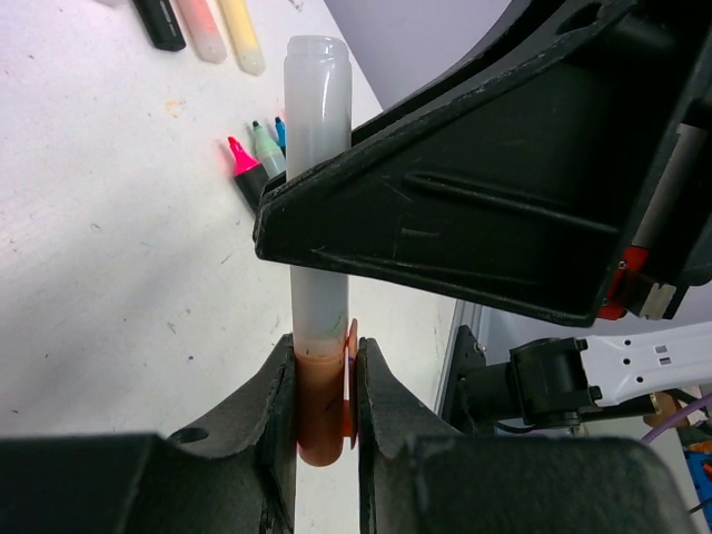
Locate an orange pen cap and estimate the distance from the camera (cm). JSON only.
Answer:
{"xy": [318, 406], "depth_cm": 11.7}

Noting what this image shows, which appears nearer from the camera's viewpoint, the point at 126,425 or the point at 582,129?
the point at 582,129

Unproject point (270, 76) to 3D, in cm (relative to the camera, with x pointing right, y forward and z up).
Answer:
(-8.4, 39.6, 17.8)

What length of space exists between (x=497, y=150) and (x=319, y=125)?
0.039 m

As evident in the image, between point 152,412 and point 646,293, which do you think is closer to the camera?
point 646,293

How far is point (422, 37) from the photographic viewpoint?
22.82 inches

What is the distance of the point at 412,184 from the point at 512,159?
2.3 centimetres

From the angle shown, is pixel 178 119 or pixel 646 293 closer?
pixel 646 293

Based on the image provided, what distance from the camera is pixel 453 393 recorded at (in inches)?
19.42

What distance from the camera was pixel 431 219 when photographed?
9.8cm

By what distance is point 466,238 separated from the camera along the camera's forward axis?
0.327 feet

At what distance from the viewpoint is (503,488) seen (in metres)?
0.031

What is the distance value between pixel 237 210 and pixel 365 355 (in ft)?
0.720

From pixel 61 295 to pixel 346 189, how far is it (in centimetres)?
17.5

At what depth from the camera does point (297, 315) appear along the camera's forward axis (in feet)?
0.370

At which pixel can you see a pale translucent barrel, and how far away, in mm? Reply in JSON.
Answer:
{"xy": [318, 110], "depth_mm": 94}

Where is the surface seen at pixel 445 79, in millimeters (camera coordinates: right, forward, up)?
(23, 118, 52)

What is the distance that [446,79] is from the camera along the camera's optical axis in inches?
4.65

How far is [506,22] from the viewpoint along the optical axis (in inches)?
4.77
